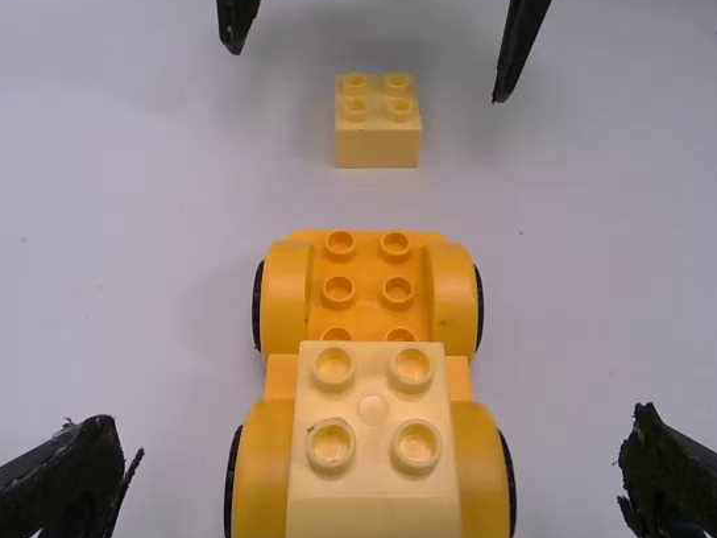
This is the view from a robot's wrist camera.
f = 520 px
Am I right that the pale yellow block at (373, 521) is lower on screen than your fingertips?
Yes.
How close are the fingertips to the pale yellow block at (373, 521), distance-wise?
Looks like 1.3 cm.
